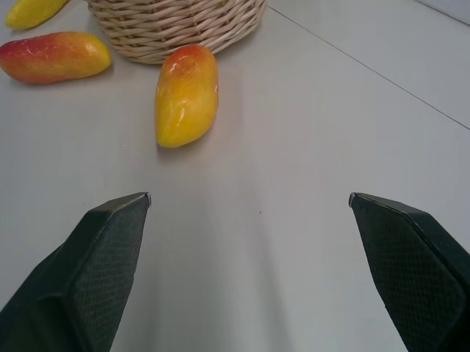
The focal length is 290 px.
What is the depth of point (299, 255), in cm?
20.4
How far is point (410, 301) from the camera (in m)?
0.069
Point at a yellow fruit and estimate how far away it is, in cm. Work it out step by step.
Position in the image: (186, 97)
Edge pixels: (156, 96), (217, 96)
Span in the image = 217 - 156 = 61 px
Actual span ≈ 5.2 cm
Distance from the camera = focal length × actual span / span in the image = 290 × 5.2 / 61 = 24.7 cm
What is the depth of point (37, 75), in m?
0.287
